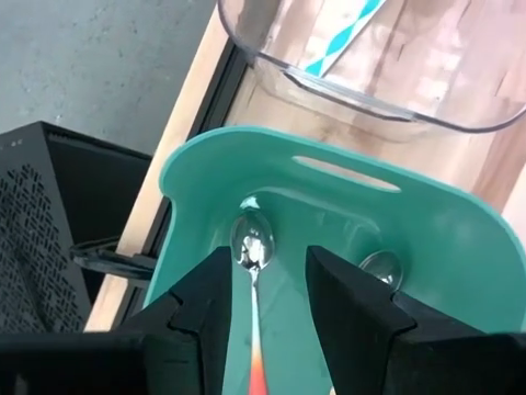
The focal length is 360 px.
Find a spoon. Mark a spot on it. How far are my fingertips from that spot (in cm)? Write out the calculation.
Where the fingertips would meet: at (269, 263), depth ≈ 11.0 cm
Spoon: at (380, 263), depth ≈ 25.3 cm
Ahead = object depth - fingertip depth = 25.3 - 11.0 = 14.3 cm
Right of the fingertips ≈ 9.3 cm
Down from the fingertips ≈ 2.6 cm
Straight-line distance = sqrt(ahead^2 + right^2 + down^2) = sqrt(14.3^2 + 9.3^2 + 2.6^2) = 17.3 cm
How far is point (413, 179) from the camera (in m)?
0.164
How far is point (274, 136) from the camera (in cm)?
17.0
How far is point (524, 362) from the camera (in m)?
0.036
